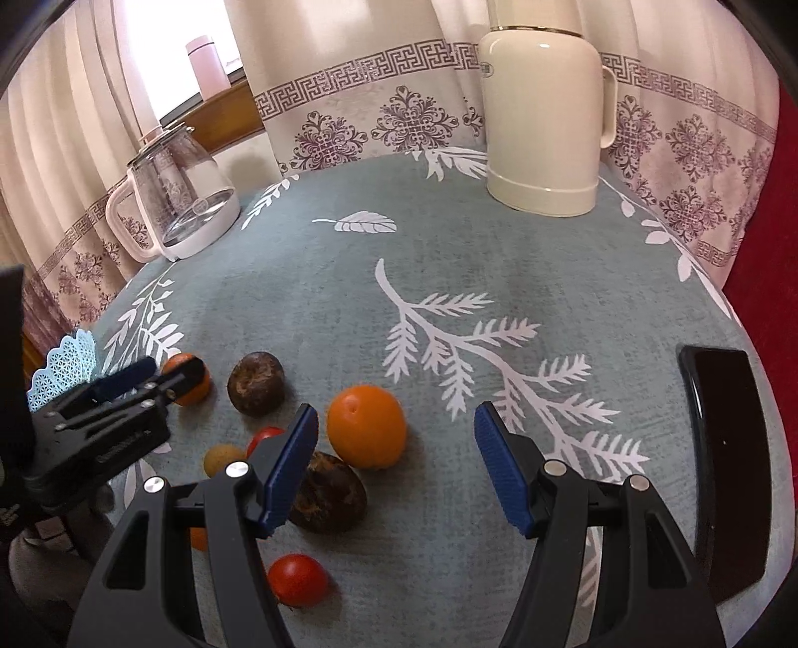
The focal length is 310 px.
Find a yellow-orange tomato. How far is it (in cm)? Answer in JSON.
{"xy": [367, 428], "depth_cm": 12.9}
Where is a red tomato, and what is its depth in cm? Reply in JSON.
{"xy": [298, 579], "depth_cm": 9.3}
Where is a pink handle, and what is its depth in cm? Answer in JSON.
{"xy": [142, 255], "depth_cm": 33.9}
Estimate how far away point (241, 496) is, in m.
0.064
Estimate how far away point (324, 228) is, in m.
0.308
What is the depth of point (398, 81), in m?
0.372
